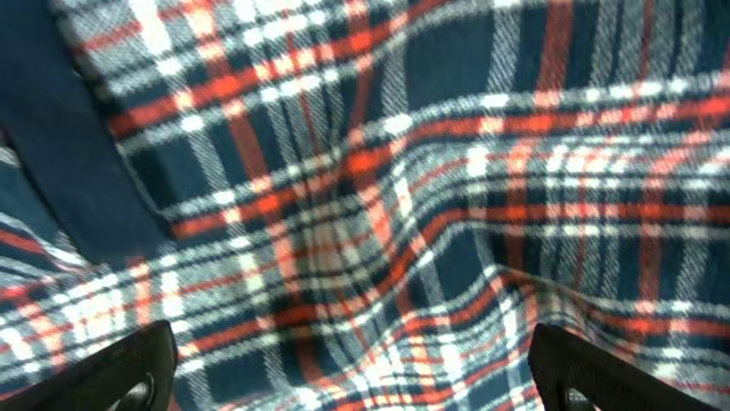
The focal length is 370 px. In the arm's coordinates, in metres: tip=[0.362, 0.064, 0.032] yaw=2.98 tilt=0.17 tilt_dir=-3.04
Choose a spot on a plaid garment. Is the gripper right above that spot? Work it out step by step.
Plaid garment: at (429, 169)
Where the gripper would land: (343, 261)
Offset right in the picture ≈ 0.028 m
Offset up in the picture ≈ 0.033 m
Picture right, in the arm's axes = (cos(yaw), sin(yaw)) = (cos(2.98), sin(2.98)) = (-0.987, 0.161)
Picture up, in the arm's axes = (-sin(yaw), cos(yaw)) = (-0.161, -0.987)
Move = offset right × picture right + offset up × picture up = 0.028 × (-0.987, 0.161) + 0.033 × (-0.161, -0.987) = (-0.033, -0.028) m
Target = tip + move = (0.362, 0.064) + (-0.033, -0.028) = (0.329, 0.036) m
Distance to move = √((-0.033)² + (-0.028)²) = 0.043 m
Lined up (within 0.02 m)? 0.043 ≥ 0.02, so no
